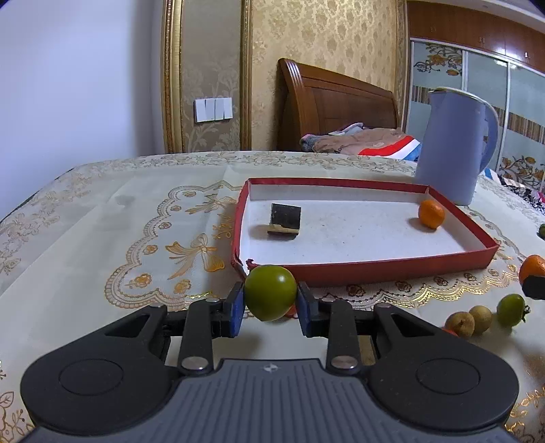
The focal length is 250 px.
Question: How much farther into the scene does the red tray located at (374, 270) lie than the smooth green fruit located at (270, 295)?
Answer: Around 8.2 cm, I think.

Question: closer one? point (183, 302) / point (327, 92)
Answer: Going with point (183, 302).

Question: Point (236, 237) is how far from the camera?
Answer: 23.9 cm from the camera.

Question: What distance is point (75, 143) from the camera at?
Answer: Approximately 64.2 cm.

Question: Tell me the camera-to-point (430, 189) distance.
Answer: Its depth is about 38.4 cm.

